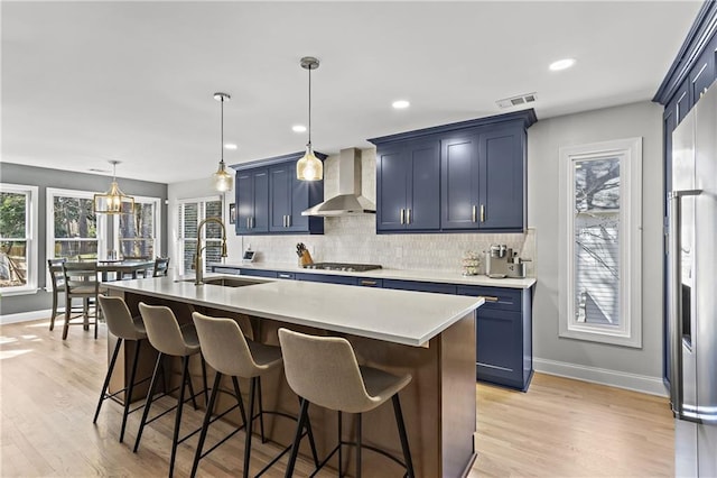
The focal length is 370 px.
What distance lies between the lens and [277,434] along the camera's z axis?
7.67 feet

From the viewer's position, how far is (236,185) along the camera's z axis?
6105 millimetres

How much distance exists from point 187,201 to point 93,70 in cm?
496

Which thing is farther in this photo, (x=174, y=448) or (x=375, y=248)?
(x=375, y=248)

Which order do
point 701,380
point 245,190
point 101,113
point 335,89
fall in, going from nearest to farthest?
point 701,380 < point 335,89 < point 101,113 < point 245,190

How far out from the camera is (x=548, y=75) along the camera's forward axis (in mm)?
2682

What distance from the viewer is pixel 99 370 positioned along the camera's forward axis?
12.1ft

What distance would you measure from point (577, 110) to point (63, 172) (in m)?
7.55

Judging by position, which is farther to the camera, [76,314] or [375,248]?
[76,314]

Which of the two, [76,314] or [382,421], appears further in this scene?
[76,314]

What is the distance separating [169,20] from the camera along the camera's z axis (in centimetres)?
200

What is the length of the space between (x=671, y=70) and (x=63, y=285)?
7.38 metres

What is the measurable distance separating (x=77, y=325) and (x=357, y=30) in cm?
599

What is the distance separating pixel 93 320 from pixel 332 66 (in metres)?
5.68

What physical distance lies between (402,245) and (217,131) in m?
2.52

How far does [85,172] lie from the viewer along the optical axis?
254 inches

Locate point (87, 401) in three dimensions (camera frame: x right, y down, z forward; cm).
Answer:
(-221, 132, 302)

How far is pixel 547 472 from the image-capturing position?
6.81 ft

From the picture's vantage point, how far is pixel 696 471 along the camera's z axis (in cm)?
132

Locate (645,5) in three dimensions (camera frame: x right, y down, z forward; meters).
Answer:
(1.47, -1.20, 1.89)

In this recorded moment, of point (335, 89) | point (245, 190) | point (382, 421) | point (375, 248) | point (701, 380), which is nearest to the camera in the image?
point (701, 380)

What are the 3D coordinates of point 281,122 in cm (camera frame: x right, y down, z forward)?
(-79, -119, 380)

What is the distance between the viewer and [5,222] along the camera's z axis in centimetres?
567
